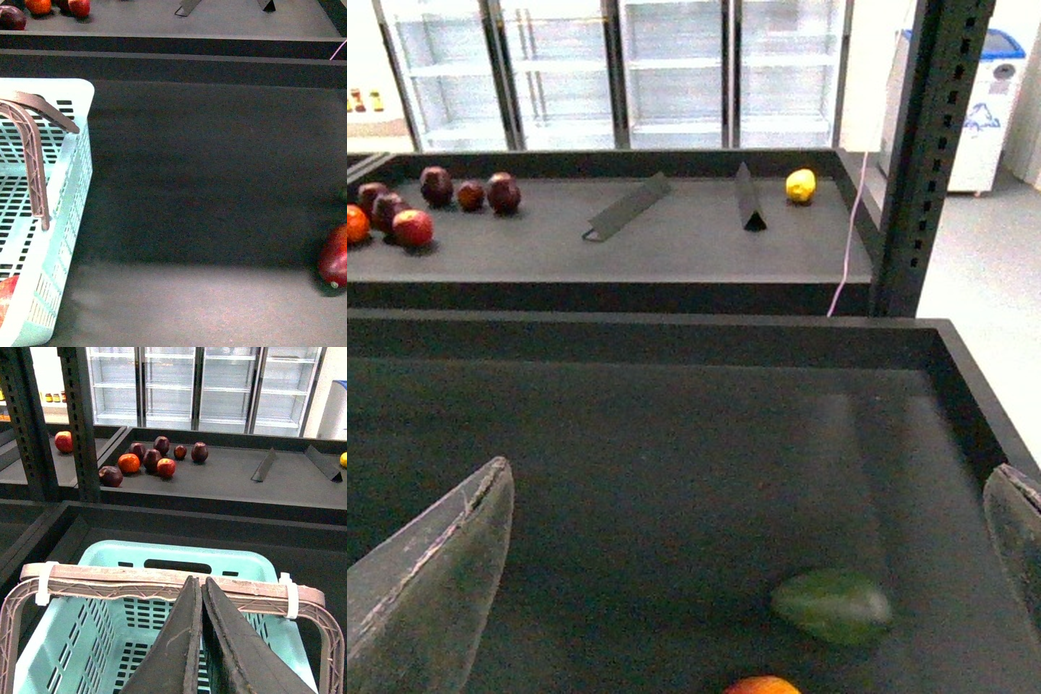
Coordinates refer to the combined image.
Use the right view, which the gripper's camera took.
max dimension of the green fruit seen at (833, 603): 8.4 cm
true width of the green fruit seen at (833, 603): 5.8 cm
